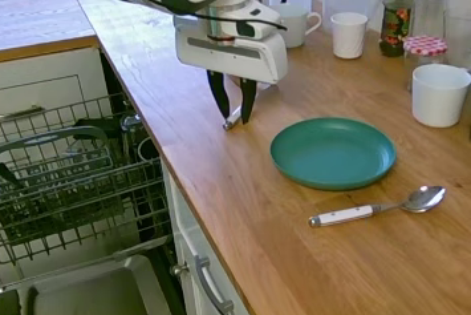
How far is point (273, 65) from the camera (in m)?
0.789
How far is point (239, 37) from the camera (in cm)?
77.6
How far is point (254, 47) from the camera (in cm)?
78.6
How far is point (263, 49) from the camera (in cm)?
77.7
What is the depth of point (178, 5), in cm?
67.9
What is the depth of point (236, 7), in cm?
76.4
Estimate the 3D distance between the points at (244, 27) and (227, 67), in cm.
9.8
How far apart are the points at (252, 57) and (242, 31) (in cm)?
5.1
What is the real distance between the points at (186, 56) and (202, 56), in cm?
3.5
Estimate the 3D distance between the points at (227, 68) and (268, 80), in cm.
7.8
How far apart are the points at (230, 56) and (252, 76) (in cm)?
4.8
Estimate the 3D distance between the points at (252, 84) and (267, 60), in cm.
7.5
